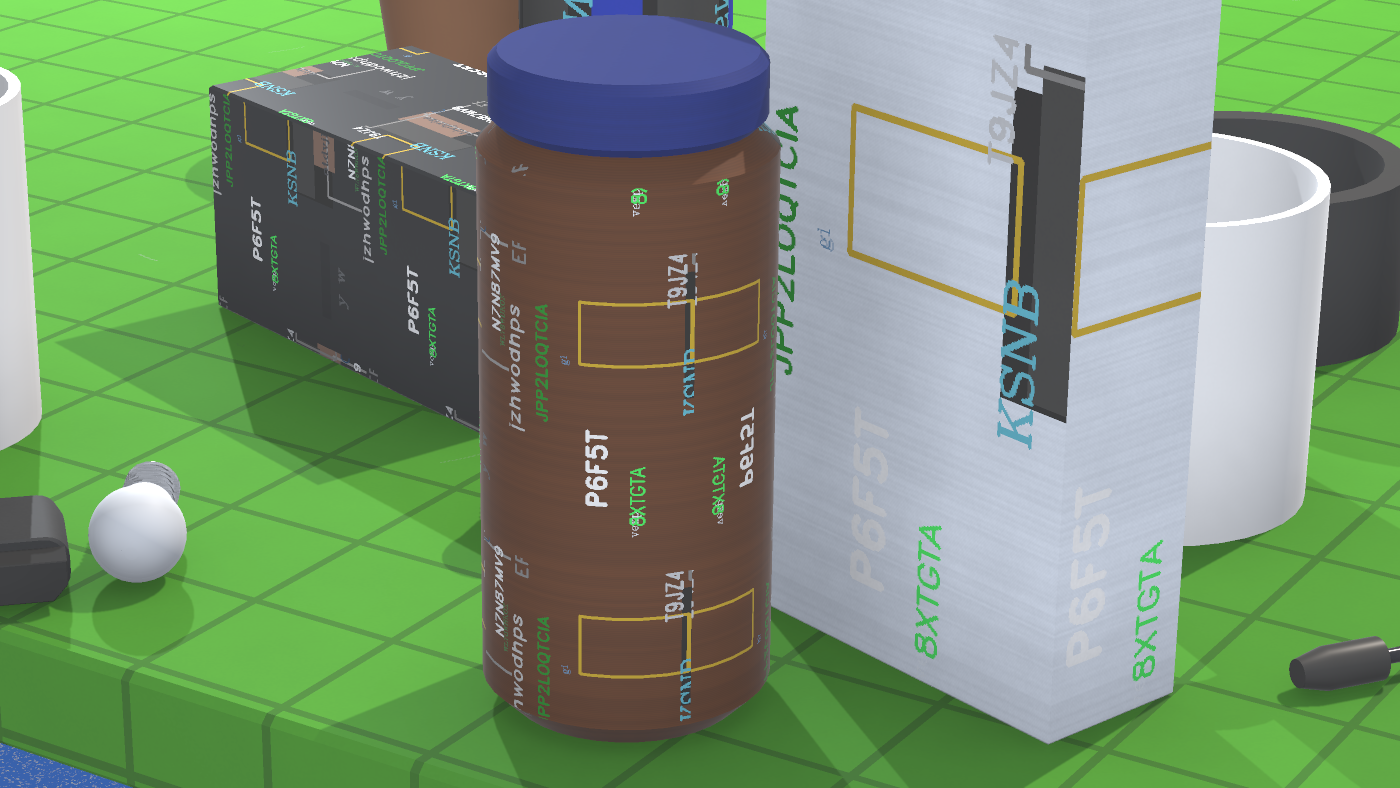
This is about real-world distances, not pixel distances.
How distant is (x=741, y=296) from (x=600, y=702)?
0.304 feet

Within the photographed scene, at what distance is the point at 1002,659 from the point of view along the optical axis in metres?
0.71

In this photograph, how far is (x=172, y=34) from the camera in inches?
48.75

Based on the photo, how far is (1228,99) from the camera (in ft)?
3.85

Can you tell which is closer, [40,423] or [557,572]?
[557,572]

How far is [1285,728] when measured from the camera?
28.28 inches

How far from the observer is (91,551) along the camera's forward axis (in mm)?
778

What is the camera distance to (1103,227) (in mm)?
671

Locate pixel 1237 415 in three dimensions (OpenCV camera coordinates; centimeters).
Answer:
(13.0, 0.5, 79.9)

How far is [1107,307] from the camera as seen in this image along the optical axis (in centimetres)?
68.0

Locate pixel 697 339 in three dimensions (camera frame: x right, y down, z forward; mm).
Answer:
(-1, -11, 672)

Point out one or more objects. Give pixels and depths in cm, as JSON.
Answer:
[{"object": "jar", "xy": [627, 373], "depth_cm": 67.1}]

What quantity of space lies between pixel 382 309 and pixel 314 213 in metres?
0.04

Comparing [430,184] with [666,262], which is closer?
[666,262]

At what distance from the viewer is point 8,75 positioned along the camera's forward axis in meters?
0.86

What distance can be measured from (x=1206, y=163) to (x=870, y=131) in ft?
0.24

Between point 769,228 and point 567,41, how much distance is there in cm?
5.7

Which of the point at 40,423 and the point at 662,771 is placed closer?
the point at 662,771
